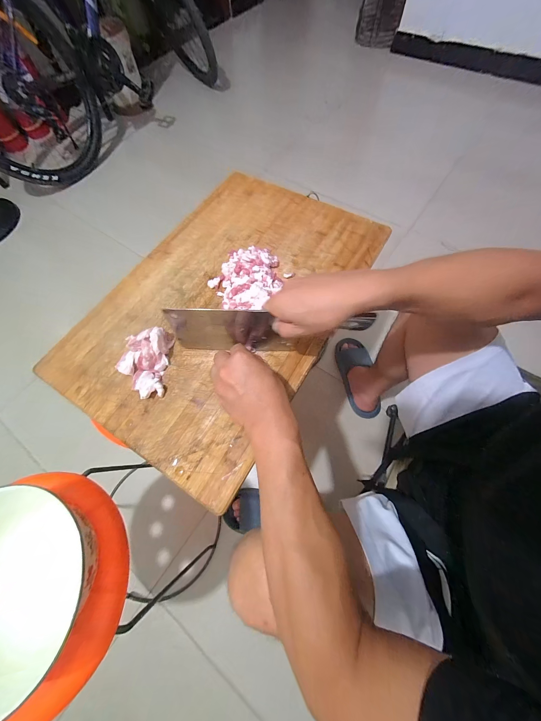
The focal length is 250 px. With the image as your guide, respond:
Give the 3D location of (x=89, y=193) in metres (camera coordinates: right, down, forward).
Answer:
(-1.074, -0.992, 1.465)

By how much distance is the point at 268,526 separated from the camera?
0.234m

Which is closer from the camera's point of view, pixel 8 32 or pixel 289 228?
pixel 289 228

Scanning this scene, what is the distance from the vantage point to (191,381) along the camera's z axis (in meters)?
0.388

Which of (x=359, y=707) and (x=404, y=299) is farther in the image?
(x=404, y=299)

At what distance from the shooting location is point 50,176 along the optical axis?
127.4 cm

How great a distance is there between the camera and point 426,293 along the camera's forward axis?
0.877 feet

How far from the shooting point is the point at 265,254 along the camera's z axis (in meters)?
0.457

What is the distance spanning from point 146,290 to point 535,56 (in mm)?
2713

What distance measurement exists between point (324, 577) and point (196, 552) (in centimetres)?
62.4

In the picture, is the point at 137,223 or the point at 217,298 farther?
the point at 137,223

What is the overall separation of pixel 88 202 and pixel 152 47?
1.319m

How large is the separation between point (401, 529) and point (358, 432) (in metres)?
0.437

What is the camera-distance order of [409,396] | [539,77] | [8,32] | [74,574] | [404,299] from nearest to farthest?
[404,299] < [74,574] < [409,396] < [8,32] < [539,77]

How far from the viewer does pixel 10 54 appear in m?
1.263

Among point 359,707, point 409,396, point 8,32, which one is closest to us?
point 359,707

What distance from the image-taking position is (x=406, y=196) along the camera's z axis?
5.445 feet

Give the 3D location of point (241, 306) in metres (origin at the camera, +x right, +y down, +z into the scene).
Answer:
(-0.049, -0.092, 0.420)

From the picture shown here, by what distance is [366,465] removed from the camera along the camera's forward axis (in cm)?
75.5

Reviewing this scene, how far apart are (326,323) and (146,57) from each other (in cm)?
278.7

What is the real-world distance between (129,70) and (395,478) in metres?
2.471

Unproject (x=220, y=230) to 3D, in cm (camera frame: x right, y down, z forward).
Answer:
(-10.5, -27.0, 51.5)

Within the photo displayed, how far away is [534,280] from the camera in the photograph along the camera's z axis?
0.843ft
